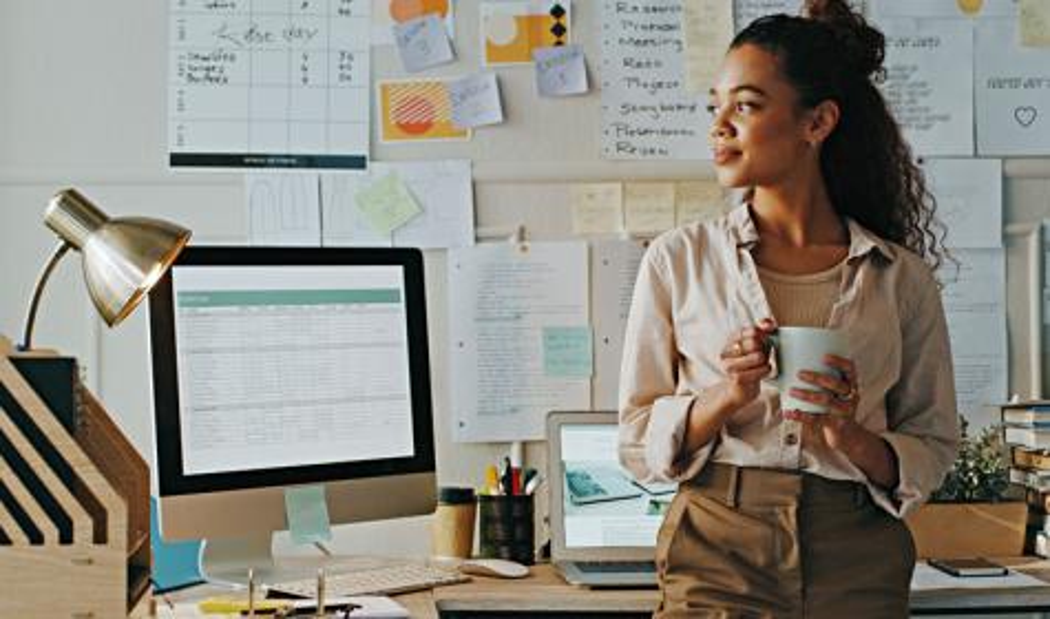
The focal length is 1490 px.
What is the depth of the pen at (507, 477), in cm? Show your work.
Edges: (506, 455), (506, 495)
Physical size parallel to the image plane ≈ 6.8 cm
Size in the image = 495 − 455 = 40 px
Distance = focal length × physical size ÷ size in the image = 1490 × 6.8 ÷ 40 = 253.3 cm
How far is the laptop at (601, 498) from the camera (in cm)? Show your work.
Edges: (609, 410), (609, 587)
Physical size parallel to the image plane ≈ 29.8 cm
Size in the image = 587 − 410 = 177 px
Distance = focal length × physical size ÷ size in the image = 1490 × 29.8 ÷ 177 = 250.9 cm
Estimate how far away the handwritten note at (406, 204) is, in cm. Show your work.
Edges: (321, 204), (474, 204)
Physical size parallel to the image plane ≈ 28.6 cm
Size in the image = 474 − 321 = 153 px
Distance = focal length × physical size ÷ size in the image = 1490 × 28.6 ÷ 153 = 278.5 cm
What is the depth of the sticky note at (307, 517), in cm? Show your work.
Edges: (307, 484), (307, 543)
Physical size parallel to the image plane ≈ 8.7 cm
Size in the image = 543 − 484 = 59 px
Distance = focal length × physical size ÷ size in the image = 1490 × 8.7 ÷ 59 = 219.7 cm
